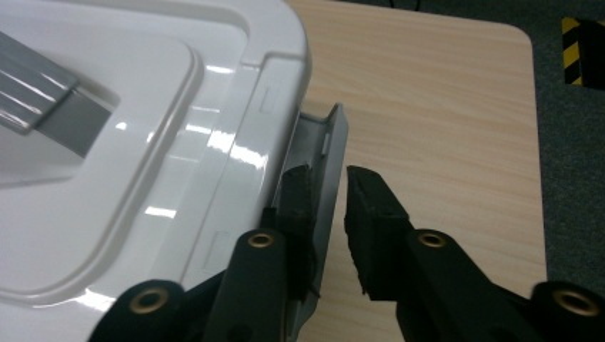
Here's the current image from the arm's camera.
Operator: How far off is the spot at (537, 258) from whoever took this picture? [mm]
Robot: ~200 mm
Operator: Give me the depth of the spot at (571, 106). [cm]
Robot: ~100.8 cm
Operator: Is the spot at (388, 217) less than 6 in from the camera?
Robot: Yes
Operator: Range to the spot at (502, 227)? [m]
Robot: ~0.211 m
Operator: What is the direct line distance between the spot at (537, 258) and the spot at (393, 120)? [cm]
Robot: ~13.8 cm
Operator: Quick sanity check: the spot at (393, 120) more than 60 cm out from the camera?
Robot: No
